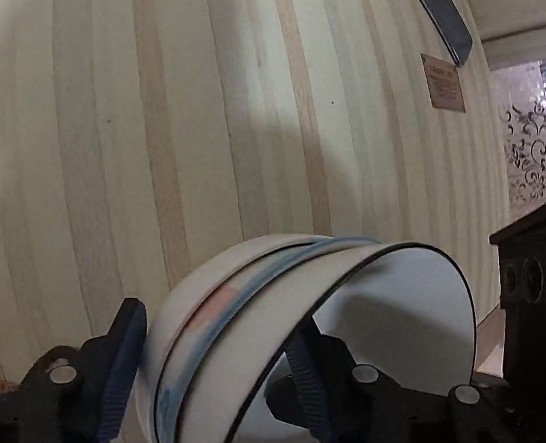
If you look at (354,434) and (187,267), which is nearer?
(354,434)

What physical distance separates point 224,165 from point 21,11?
0.120 meters

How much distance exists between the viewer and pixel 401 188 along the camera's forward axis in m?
0.244

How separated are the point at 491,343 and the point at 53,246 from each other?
19.01 inches

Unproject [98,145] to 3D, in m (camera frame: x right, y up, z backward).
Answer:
(-0.070, 0.031, -0.130)

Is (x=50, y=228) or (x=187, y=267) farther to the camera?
(x=187, y=267)

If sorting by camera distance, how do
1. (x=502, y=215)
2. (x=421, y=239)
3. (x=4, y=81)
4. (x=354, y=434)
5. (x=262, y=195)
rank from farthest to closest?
(x=502, y=215) > (x=421, y=239) > (x=262, y=195) > (x=4, y=81) > (x=354, y=434)

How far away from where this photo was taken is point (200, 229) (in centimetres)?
15.8

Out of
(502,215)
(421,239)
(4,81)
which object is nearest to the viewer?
(4,81)

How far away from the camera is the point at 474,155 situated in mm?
324

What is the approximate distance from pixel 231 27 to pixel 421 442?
18.9 cm

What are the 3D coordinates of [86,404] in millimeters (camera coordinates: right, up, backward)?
(-40, -42, -64)

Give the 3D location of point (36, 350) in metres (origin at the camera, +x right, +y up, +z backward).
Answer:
(-0.095, -0.055, -0.117)

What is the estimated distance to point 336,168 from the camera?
0.674ft

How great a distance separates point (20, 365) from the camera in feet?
0.368

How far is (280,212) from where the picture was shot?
7.22 inches

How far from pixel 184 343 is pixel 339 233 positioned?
138mm

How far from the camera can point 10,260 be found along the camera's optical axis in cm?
11.1

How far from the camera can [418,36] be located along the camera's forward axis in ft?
0.876

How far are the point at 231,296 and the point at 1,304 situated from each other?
98 mm

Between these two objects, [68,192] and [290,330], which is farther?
[68,192]

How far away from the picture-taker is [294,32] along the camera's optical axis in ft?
0.614

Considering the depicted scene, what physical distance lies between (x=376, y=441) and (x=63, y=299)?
12.4 cm
